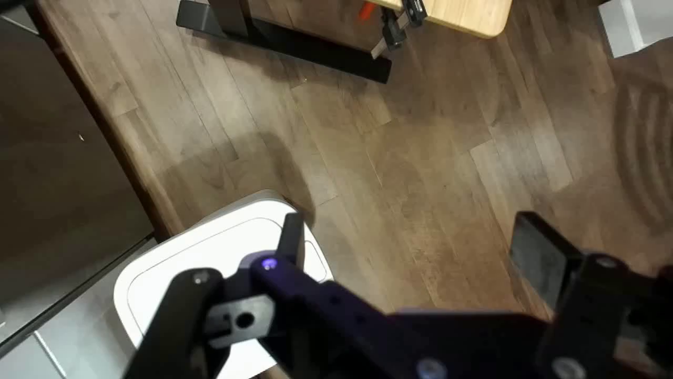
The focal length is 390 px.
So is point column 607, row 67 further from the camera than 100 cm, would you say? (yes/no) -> yes
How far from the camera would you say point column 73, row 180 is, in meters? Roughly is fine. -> 0.85 m
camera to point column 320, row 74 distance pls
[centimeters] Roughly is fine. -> 130 cm
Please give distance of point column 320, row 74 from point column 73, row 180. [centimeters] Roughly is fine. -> 78 cm
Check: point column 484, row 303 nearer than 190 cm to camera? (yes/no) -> yes
